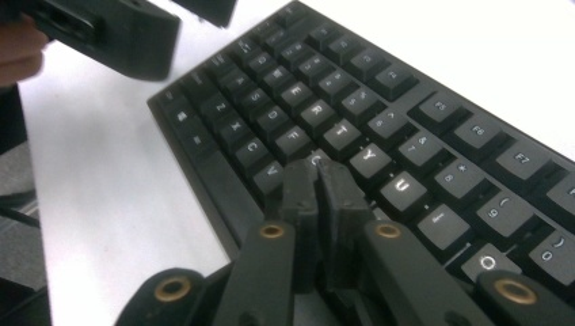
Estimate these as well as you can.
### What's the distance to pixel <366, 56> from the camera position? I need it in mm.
The depth is 156 mm.

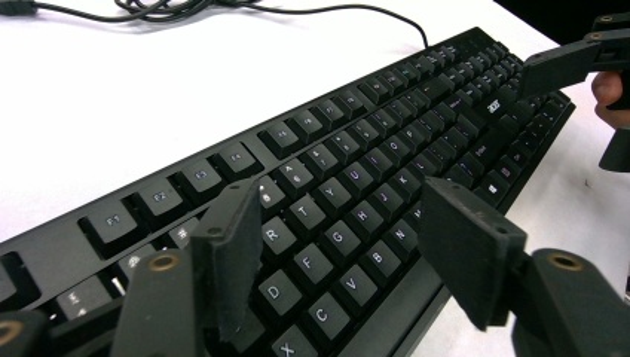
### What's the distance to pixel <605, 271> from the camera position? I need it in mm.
The depth is 218 mm.

